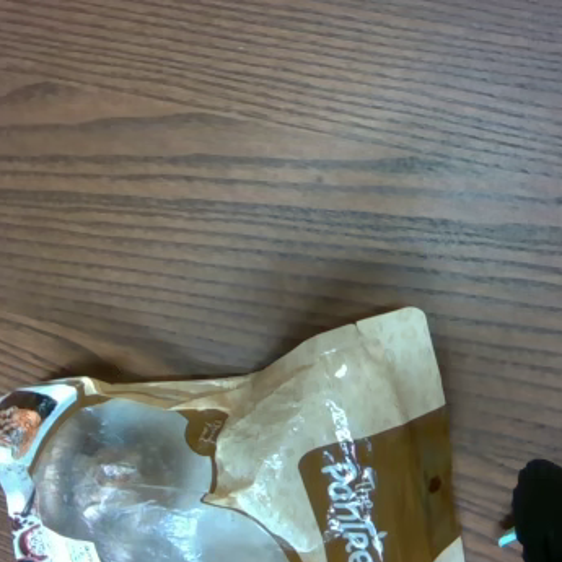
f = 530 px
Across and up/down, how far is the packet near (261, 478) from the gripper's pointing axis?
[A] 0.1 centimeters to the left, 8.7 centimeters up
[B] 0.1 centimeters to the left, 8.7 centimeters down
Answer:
B
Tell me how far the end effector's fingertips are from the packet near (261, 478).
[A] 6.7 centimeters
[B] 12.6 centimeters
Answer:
B
